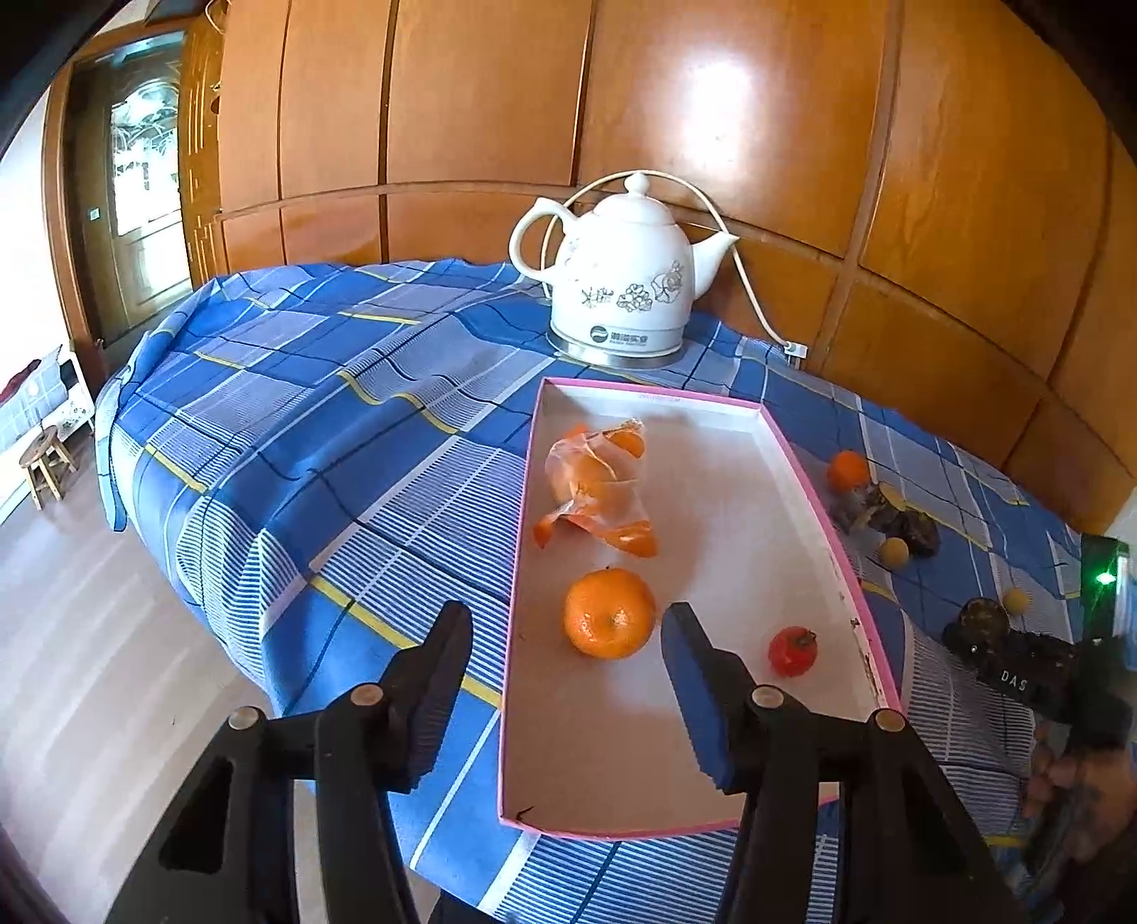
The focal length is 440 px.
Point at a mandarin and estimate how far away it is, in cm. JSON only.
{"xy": [610, 608], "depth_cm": 18.0}
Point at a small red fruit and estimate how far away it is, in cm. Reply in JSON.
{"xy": [791, 652], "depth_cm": 17.9}
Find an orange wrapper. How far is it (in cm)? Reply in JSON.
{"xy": [590, 466], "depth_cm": 22.7}
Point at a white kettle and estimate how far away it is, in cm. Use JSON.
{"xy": [625, 277], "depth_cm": 36.4}
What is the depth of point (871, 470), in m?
0.353
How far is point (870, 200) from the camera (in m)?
0.341
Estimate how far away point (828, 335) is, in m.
0.481
